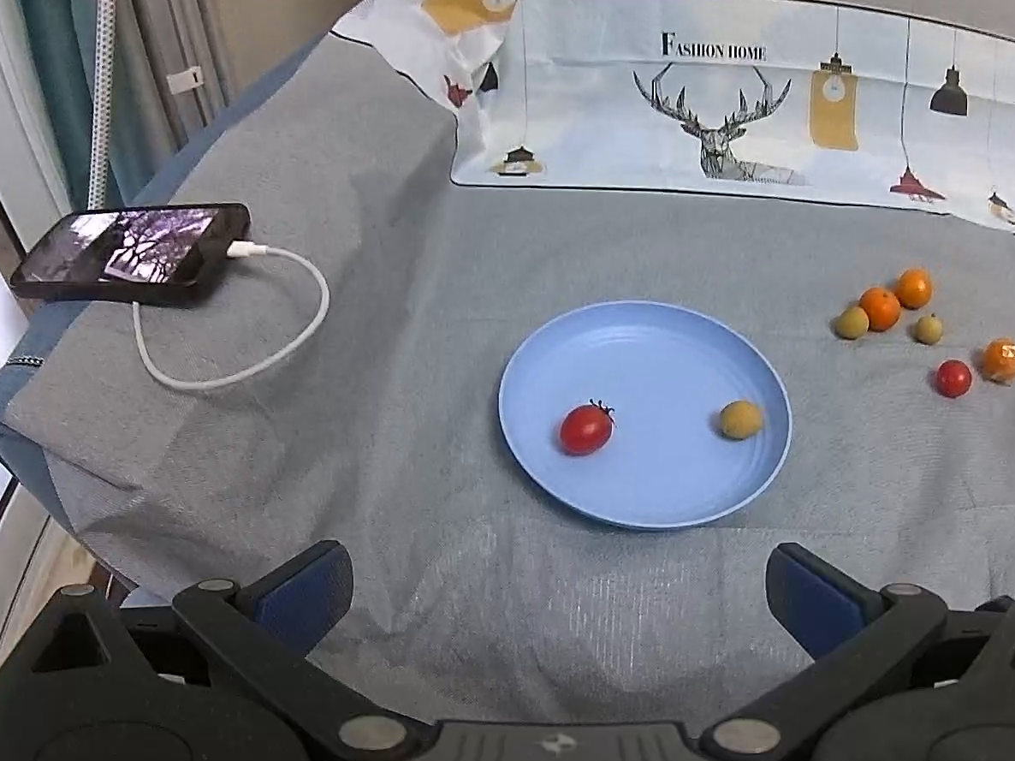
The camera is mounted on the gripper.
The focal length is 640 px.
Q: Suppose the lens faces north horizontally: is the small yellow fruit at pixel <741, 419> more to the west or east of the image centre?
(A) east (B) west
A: (A)
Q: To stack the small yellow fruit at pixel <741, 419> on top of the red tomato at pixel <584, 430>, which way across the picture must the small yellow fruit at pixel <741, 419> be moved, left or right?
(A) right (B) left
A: (B)
